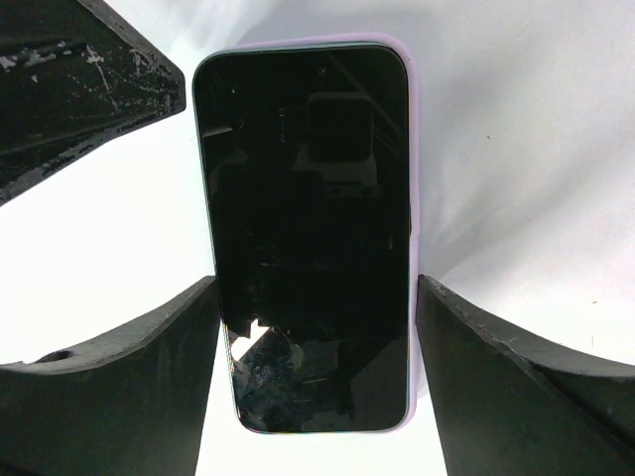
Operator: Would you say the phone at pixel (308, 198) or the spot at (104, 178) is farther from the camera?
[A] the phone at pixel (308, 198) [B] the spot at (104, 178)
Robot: [B]
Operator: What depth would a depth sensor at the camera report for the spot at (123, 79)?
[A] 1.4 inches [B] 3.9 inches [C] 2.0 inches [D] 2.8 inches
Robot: [B]
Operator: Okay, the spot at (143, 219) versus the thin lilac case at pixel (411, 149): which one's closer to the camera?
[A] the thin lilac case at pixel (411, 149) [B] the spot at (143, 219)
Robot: [A]
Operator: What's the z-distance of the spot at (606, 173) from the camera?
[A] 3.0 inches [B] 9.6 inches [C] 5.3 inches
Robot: [C]
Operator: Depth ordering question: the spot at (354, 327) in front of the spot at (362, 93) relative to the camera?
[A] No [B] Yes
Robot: [A]
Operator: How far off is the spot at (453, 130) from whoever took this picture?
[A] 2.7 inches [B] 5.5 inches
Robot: [B]
